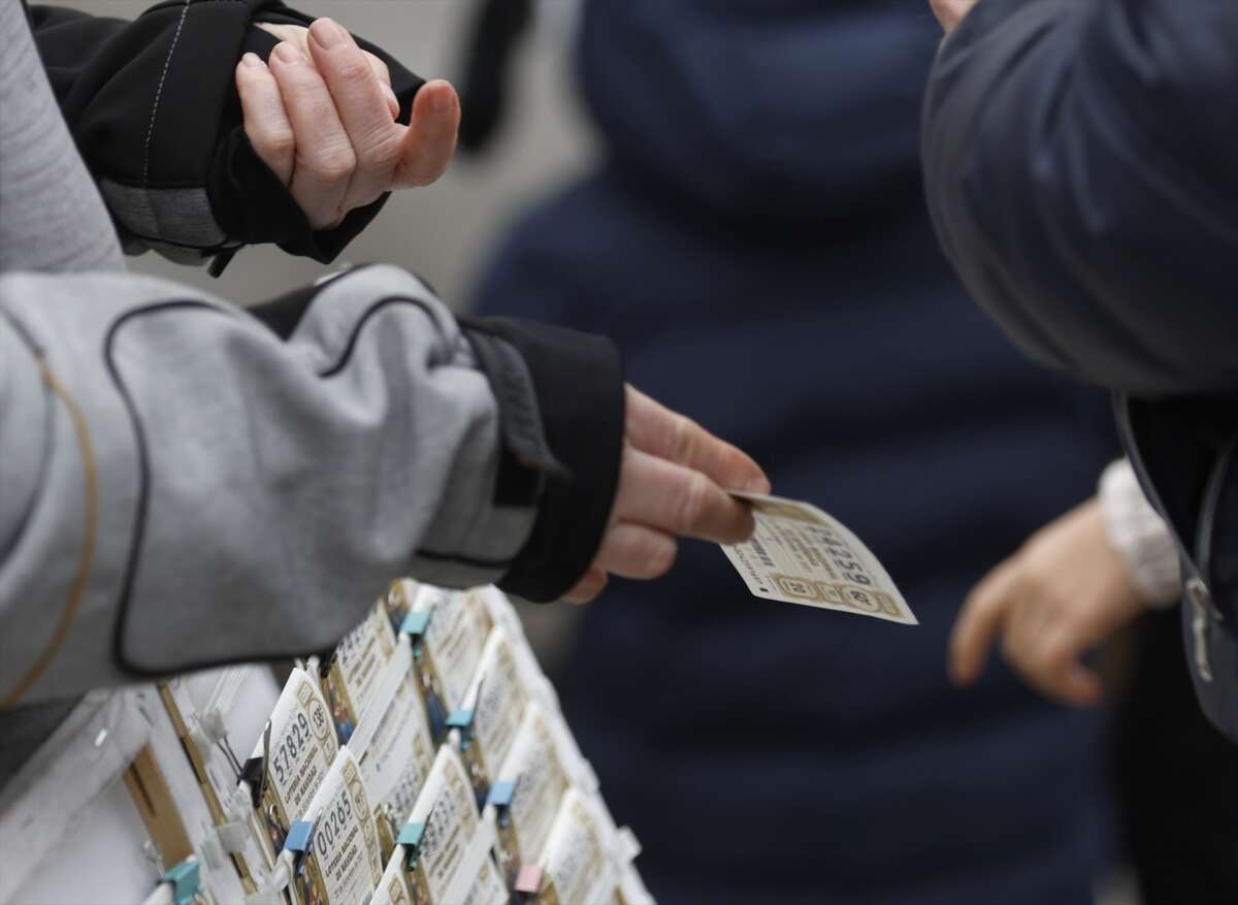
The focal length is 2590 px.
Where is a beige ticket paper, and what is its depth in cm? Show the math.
Pixel: (813, 561)
Endpoints: (731, 494), (917, 623)
Size in the image = √((917 − 731)² + (623 − 494)²) = 226 px
Physical size ≈ 8.8 cm
Distance from the camera = focal length × physical size / size in the image = 2590 × 8.8 / 226 = 100.8 cm
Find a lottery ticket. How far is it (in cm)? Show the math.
Pixel: (395, 745)
Endpoints: (388, 857), (400, 639)
Size in the image = √((400 − 388)² + (857 − 639)²) = 218 px
Physical size ≈ 9.3 cm
Distance from the camera = focal length × physical size / size in the image = 2590 × 9.3 / 218 = 110.5 cm
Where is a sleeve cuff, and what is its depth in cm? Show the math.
Pixel: (555, 445)
Endpoints: (545, 326), (564, 590)
Size in the image = √((564 − 545)² + (590 − 326)²) = 265 px
Physical size ≈ 9.8 cm
Distance from the camera = focal length × physical size / size in the image = 2590 × 9.8 / 265 = 95.8 cm
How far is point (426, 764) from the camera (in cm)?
112.7
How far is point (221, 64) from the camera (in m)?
1.045
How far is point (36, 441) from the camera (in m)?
0.827
